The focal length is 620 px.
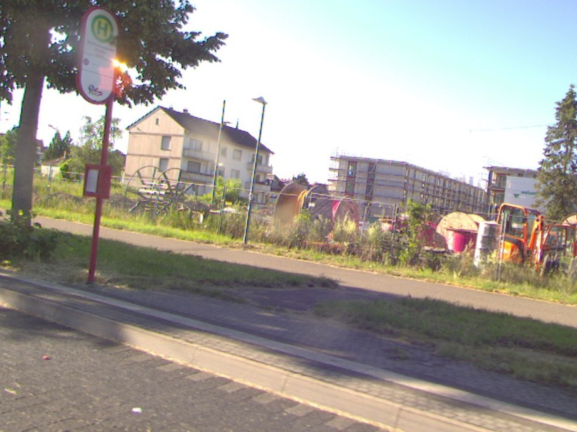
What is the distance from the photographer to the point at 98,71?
837 cm

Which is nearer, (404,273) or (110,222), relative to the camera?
(404,273)

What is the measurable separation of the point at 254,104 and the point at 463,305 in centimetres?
1014

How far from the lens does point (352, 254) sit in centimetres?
1917

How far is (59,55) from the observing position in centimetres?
955

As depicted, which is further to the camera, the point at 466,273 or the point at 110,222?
the point at 110,222

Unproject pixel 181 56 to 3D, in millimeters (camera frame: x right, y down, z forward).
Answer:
(-1539, -2259, 9404)

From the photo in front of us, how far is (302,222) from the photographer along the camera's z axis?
20469 mm

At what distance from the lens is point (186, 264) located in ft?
45.0

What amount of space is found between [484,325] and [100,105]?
6.26 meters

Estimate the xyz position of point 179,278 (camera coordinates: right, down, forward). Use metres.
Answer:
(-1.75, 1.00, 10.43)

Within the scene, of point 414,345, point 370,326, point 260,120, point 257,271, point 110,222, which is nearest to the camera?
point 414,345

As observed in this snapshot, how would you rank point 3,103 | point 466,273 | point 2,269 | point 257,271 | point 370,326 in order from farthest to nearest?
point 466,273, point 257,271, point 3,103, point 2,269, point 370,326

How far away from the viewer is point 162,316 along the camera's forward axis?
6974mm

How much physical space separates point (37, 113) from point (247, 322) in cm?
514

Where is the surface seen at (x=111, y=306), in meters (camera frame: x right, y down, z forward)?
(-1.97, 0.99, 7.27)

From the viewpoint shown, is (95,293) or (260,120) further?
(260,120)

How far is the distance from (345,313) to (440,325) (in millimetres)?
1380

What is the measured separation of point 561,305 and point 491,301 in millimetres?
1852

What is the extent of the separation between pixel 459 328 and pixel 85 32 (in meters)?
6.21

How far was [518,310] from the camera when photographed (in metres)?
12.4

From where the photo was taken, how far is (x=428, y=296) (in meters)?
13.2

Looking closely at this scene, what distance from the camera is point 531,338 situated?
8343 millimetres
